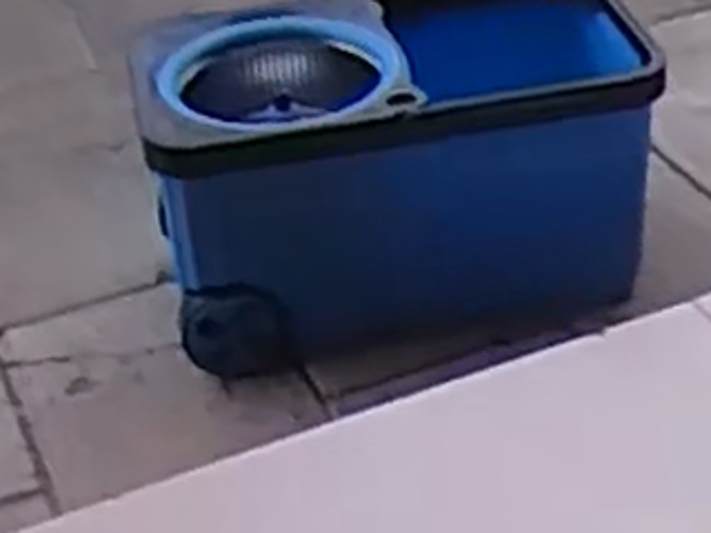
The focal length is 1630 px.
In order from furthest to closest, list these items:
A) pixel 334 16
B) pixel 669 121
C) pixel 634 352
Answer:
pixel 669 121
pixel 334 16
pixel 634 352

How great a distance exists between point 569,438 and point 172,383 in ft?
1.21

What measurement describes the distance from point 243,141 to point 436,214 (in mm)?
185

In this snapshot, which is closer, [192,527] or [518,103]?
[192,527]

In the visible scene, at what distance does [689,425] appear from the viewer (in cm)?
122.1

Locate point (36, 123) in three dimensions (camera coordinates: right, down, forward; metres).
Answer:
(-0.315, -0.142, 1.617)

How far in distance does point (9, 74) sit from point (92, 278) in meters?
0.31

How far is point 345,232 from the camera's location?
1.37m

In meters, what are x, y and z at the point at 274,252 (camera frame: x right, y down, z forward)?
(-0.067, -0.012, 1.365)

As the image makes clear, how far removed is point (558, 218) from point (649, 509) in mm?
323

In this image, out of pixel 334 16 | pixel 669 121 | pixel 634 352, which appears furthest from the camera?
pixel 669 121

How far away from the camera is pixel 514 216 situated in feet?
4.59

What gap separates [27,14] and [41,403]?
0.50 m

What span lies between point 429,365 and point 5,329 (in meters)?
0.37

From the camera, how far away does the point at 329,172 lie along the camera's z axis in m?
1.34

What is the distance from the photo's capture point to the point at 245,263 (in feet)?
4.49

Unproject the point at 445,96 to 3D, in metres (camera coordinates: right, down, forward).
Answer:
(0.075, -0.143, 1.365)

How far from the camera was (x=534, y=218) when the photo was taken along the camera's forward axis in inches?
55.48

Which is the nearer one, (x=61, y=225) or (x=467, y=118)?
(x=467, y=118)

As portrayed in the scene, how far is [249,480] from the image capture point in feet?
3.90

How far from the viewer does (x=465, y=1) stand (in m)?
1.51

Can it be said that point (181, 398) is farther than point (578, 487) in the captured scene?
Yes

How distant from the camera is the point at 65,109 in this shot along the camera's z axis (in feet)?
5.36
